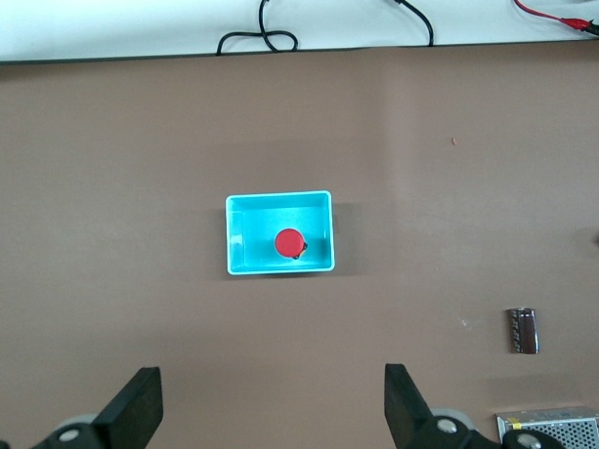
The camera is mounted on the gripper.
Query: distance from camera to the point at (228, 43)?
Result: Around 622 mm.
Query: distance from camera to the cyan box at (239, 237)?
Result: Around 571 mm.
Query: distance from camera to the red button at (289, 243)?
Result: Around 500 mm.
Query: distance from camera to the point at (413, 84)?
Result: Around 597 mm.
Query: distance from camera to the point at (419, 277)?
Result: Around 561 mm.
